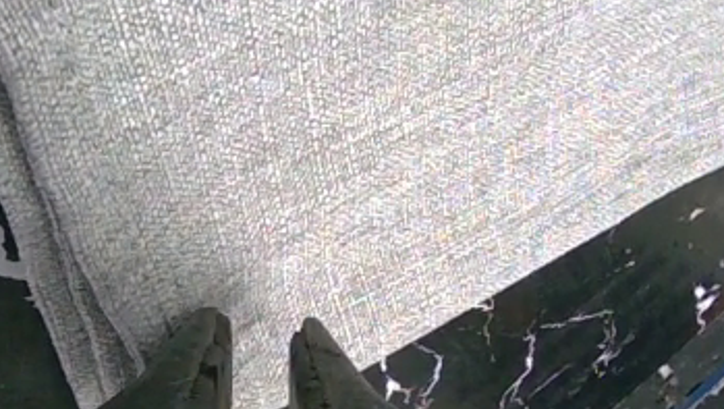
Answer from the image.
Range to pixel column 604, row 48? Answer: 18.0 centimetres from the camera.
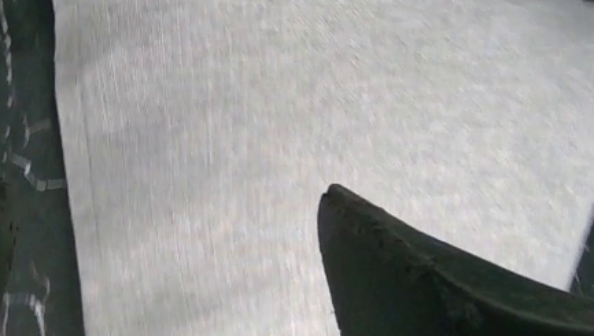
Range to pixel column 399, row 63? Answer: 25.6 centimetres from the camera.
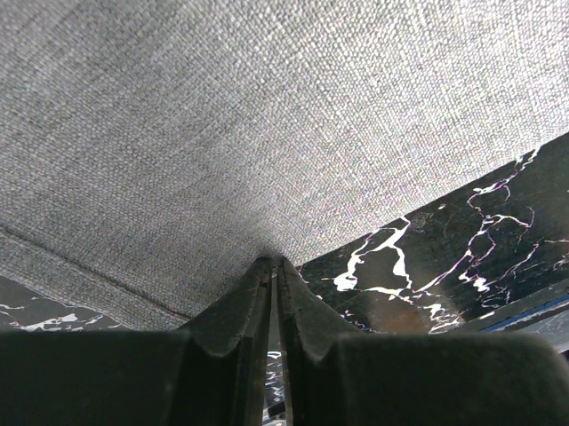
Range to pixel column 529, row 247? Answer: 22.0 centimetres from the camera.
